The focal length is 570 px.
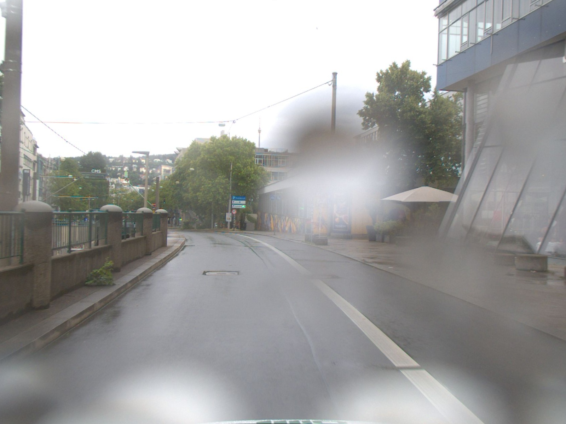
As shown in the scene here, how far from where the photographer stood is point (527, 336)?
6.94 metres

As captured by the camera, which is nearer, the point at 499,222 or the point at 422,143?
the point at 499,222

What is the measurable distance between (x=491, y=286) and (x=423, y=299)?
7.94 feet

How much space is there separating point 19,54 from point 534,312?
8114 mm

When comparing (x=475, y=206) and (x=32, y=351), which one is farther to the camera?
(x=475, y=206)

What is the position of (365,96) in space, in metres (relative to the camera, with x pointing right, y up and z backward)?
(5.53, 7.39, -38.52)

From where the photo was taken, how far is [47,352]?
21.2 feet

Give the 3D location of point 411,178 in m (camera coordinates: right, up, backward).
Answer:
(8.56, 2.10, -38.38)

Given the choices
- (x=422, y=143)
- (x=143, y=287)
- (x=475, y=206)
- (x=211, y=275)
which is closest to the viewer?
(x=143, y=287)

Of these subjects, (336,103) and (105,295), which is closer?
(105,295)

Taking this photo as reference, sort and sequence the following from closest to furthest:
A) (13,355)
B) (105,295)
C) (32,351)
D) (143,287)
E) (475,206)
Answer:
(13,355), (32,351), (105,295), (143,287), (475,206)

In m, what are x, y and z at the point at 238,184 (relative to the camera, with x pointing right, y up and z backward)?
(-6.20, 3.68, -79.59)

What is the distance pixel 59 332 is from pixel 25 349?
912mm

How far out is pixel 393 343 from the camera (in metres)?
6.65

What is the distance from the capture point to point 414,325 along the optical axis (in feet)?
25.2

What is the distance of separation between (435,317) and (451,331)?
37.1 inches

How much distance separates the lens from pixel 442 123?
3847cm

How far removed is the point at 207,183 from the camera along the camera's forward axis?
7877 cm

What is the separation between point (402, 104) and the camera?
132ft

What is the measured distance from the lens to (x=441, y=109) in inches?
1502

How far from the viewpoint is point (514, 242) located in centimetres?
2006

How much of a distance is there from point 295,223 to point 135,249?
35567 mm

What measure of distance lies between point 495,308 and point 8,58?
7845mm
